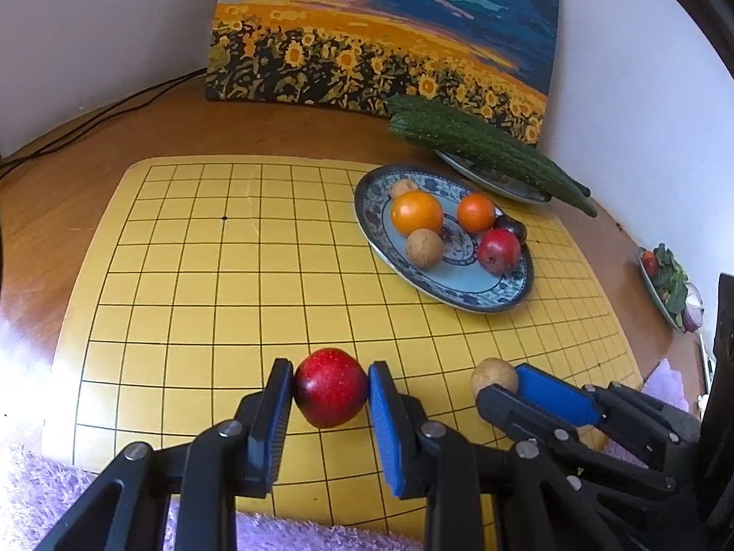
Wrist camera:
grip width for the red apple at [330, 383]: 2.8 centimetres
width of the brown round fruit at [424, 246] in scene: 2.4 centimetres
depth to the brown round fruit at [424, 246]: 18.0 centimetres
